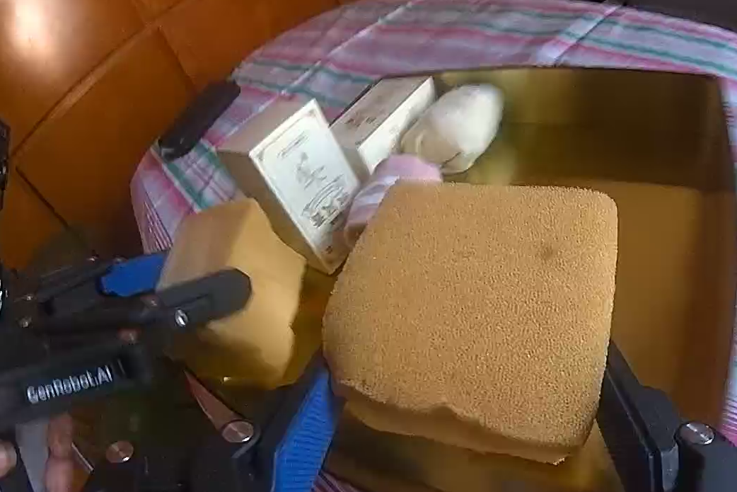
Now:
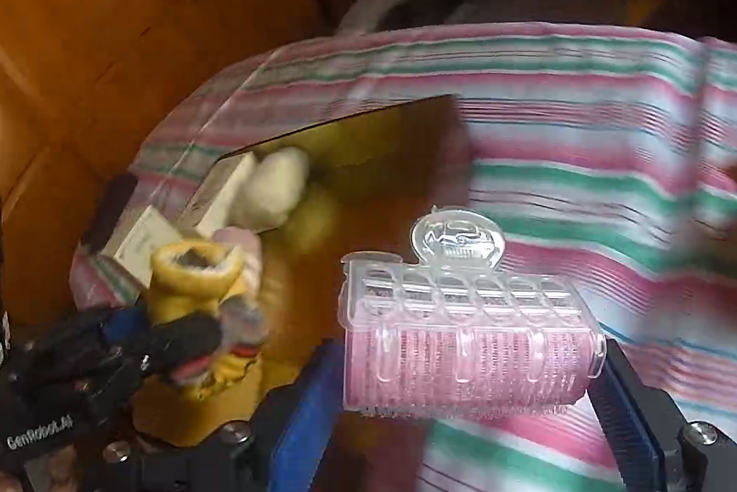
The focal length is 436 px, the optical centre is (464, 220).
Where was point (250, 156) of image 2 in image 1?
[429, 83]
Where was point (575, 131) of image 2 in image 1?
out of view
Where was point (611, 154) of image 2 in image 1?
out of view
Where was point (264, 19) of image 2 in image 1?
out of view
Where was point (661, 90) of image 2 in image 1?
out of view
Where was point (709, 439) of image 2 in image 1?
on the gripper
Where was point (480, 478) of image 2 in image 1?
out of view
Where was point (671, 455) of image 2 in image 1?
on the gripper
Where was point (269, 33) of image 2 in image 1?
out of view
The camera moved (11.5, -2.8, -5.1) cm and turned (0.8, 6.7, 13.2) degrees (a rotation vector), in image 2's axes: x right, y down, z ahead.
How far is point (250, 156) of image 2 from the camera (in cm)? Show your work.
In image 1: (429, 83)
Lens distortion: too large to triangulate
Depth by eye ≈ 35.5 cm
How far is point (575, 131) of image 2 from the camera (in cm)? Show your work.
In image 1: out of view, so can't triangulate
Depth by eye ≈ 31.6 cm
